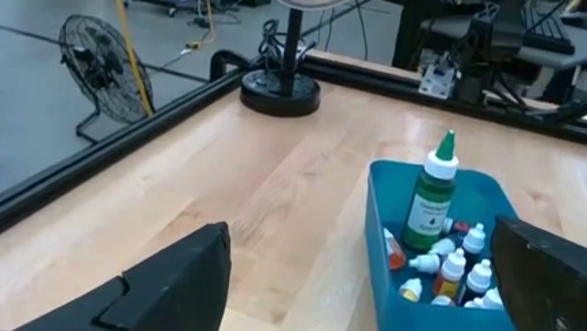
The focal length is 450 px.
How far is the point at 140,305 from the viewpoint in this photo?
66mm

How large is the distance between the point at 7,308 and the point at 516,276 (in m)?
0.359

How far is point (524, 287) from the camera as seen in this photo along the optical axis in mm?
88

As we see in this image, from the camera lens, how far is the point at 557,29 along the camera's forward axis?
103.8 centimetres

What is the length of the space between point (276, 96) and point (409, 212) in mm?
328

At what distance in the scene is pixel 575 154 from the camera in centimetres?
65.4

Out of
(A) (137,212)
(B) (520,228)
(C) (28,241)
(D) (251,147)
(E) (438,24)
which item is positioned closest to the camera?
(B) (520,228)

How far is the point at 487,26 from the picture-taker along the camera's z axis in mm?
656

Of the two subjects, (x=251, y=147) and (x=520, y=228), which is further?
(x=251, y=147)

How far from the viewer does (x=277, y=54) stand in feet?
2.541

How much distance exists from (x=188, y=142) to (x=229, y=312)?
0.278m

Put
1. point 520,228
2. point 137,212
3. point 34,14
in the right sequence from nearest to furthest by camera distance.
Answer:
point 520,228, point 137,212, point 34,14

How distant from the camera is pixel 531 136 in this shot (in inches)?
27.54

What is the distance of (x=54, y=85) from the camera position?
246.0 centimetres

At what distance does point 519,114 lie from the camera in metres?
0.722

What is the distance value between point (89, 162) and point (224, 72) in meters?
0.354

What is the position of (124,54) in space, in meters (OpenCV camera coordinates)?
(-0.733, -0.483, 1.947)

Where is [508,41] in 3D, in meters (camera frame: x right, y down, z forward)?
(0.328, -0.189, 0.655)

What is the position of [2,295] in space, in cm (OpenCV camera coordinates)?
(-21.6, 9.7, 34.2)

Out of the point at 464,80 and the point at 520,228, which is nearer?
the point at 520,228

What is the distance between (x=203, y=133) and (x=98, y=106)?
65.75 inches

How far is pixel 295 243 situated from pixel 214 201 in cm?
10.2

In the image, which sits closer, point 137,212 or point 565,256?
point 565,256
